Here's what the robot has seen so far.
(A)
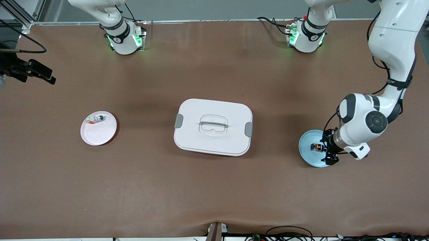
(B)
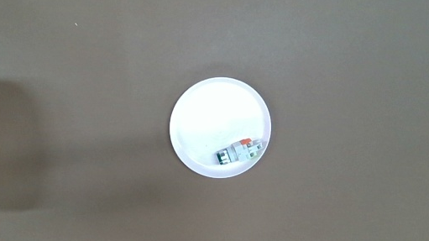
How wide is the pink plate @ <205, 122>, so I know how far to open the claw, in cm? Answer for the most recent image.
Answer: 18.7 centimetres
